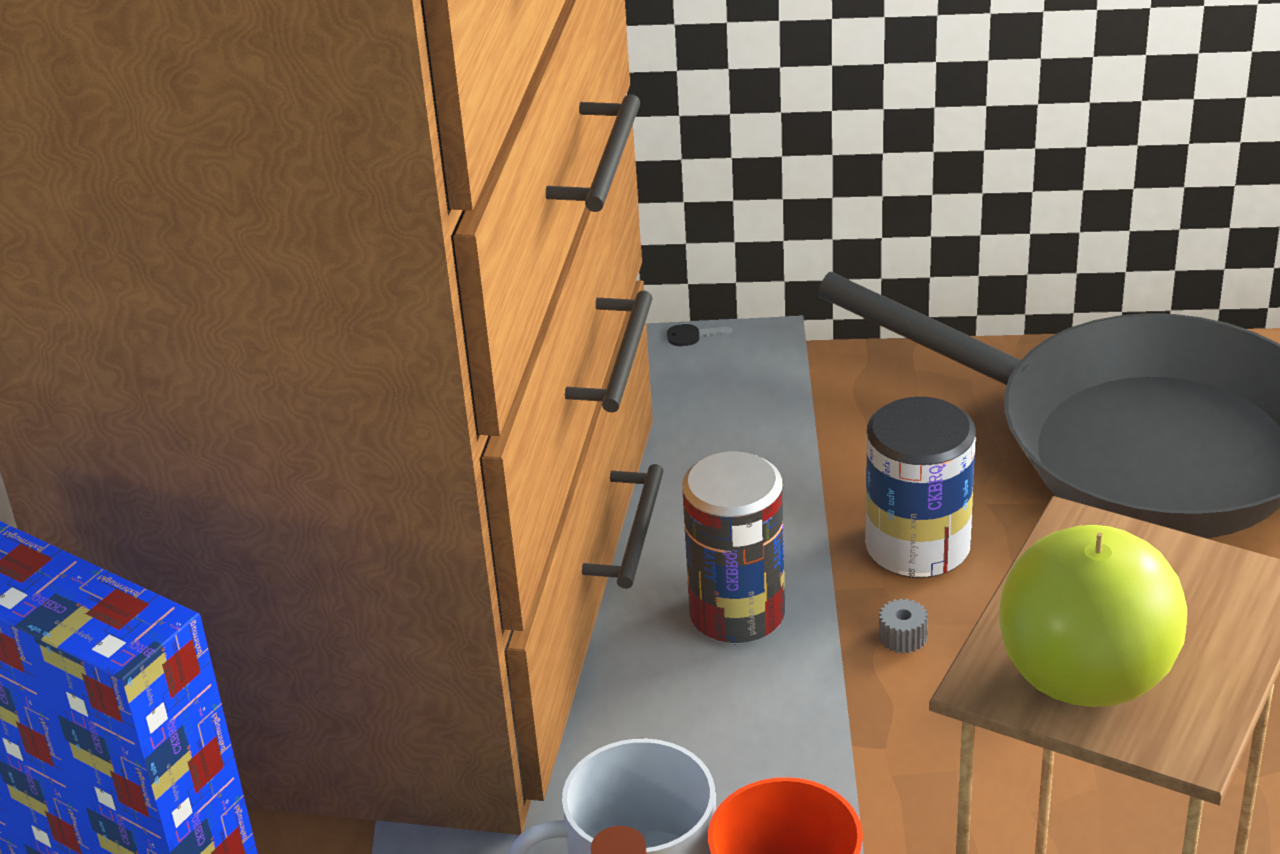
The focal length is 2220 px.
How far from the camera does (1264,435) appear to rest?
5.440ft

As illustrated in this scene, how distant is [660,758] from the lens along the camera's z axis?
4.401 feet

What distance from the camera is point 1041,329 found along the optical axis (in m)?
2.024

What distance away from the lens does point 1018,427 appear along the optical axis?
64.38 inches

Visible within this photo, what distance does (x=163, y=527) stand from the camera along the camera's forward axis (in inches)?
50.46

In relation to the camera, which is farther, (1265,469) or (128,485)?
(1265,469)

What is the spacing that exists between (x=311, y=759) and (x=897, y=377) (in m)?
0.598

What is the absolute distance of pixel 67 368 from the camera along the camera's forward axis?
121.9 cm

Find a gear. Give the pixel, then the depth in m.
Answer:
(903, 626), 1.493 m

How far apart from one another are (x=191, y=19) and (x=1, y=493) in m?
0.913

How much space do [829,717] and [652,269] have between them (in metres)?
0.644

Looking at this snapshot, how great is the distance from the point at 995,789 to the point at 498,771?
314 millimetres

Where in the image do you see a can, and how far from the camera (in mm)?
(734, 547), 1458 mm

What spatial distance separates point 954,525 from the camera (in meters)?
1.535

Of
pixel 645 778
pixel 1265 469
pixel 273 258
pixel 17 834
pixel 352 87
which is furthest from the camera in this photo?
pixel 1265 469

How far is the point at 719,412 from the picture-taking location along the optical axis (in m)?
1.723

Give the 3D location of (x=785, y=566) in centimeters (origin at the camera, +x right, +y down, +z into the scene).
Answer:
(10.3, 9.9, 157.7)

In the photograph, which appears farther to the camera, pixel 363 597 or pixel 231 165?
pixel 363 597

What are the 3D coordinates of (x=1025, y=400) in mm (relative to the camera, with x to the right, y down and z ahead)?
(289, -20, 1670)
